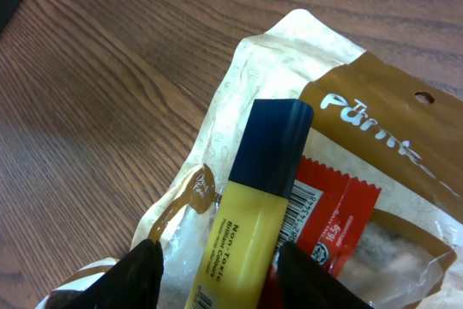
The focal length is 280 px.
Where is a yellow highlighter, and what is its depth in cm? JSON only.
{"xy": [254, 197], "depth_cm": 9.5}
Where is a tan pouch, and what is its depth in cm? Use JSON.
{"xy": [378, 112], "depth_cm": 11.0}
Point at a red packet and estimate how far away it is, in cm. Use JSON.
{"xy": [335, 215], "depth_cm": 9.5}
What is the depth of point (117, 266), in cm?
7.2
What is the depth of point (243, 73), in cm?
13.0
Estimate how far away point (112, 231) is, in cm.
16.7
